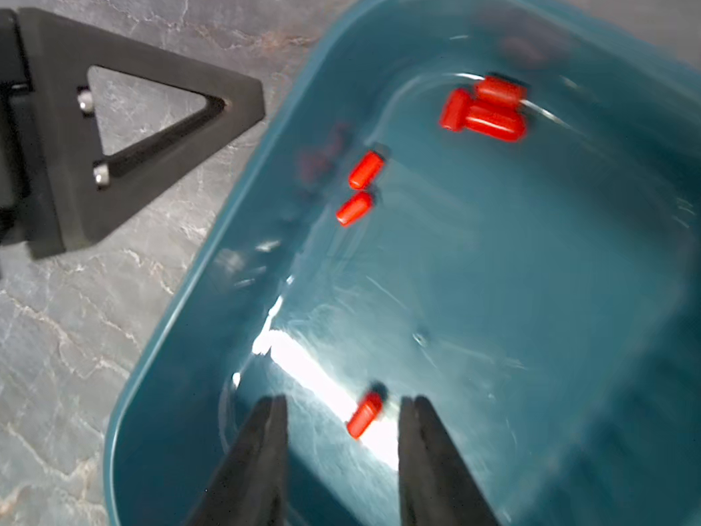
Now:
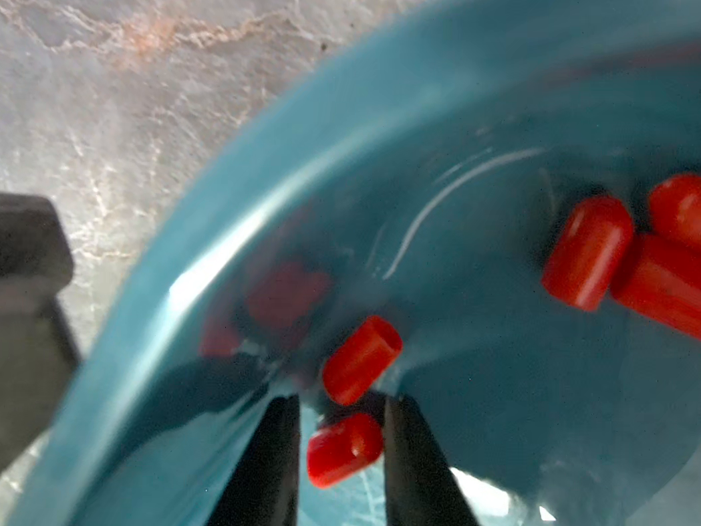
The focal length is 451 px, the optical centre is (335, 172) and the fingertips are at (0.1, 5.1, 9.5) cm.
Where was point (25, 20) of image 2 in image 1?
[212, 36]
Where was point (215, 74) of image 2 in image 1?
[303, 55]
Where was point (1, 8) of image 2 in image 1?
[200, 32]
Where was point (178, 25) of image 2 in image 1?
[287, 36]
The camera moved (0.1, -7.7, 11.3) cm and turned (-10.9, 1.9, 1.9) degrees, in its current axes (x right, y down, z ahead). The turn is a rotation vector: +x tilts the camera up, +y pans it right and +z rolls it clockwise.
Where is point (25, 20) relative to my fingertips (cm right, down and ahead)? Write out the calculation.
Match in image 1: (212, 36)
Lens distortion: small
Corrected for the turn = (212, 36) rotated by (10.9, -1.9, -1.9) degrees = (179, -62)
Parallax in x = 179 - 25 = 154 px
Pixels from centre = 179 - 335 = -156 px
Depth = (focal length * move right - pixels from centre * move ahead) / parallax = (451 * 0.1 - (-156) * 11.3) / 154 = (45.1 - (-1762.8)) / 154 = 1807.9 / 154 = 11.7 cm
Right of the camera: about -8.1 cm
Down from the camera: about -3.7 cm
Offset = (right, down, depth) - fingertips = (-8.1, -3.7, 11.7) - (0.1, 5.1, 9.5) = (-8.2, -8.8, 2.2) cm
Would the fingertips close on that exact spot? no
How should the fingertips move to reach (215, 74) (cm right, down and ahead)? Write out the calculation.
Match in image 1: (303, 55)
Lens distortion: small, but non-square pixels can throw off triangulation
Estimated depth: about 10.1 cm
Right of the camera = (x - centre x) * depth / focal length = (215 - 335) * 10.1 / 451 = -2.7 cm
Down from the camera = (y - centre y) * depth / focal length = (74 - 172) * 10.1 / 451 = -2.2 cm
Offset = (right, down, depth) - fingertips = (-2.7, -2.2, 10.1) - (0.1, 5.1, 9.5) = (-2.8, -7.3, 0.6) cm
Would the fingertips close on that exact spot? no
